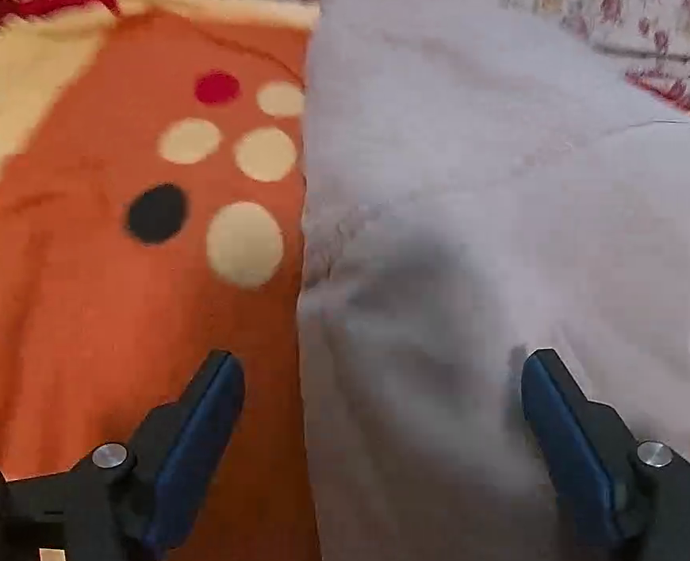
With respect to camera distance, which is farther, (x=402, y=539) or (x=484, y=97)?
(x=484, y=97)

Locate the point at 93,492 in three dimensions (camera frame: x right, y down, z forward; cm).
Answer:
(-4.5, 3.8, 7.3)

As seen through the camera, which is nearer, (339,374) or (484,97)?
(339,374)

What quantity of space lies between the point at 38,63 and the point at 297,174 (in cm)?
16.7

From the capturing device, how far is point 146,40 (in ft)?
0.82

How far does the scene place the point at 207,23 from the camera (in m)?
0.28

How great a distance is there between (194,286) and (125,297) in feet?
0.08

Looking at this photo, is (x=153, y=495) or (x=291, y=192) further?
(x=291, y=192)

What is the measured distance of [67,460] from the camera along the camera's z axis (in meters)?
0.12

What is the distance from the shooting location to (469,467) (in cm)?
10.2

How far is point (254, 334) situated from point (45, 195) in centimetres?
10.1

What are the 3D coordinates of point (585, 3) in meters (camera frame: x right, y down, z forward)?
(0.201, -0.231, 0.327)

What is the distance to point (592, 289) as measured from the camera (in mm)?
130

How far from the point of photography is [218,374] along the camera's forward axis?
11.0 centimetres

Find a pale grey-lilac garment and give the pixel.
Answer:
(510, 252)

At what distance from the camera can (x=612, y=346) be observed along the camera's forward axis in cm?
12.3

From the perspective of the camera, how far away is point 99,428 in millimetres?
125

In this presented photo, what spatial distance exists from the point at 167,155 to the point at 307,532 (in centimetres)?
15.3
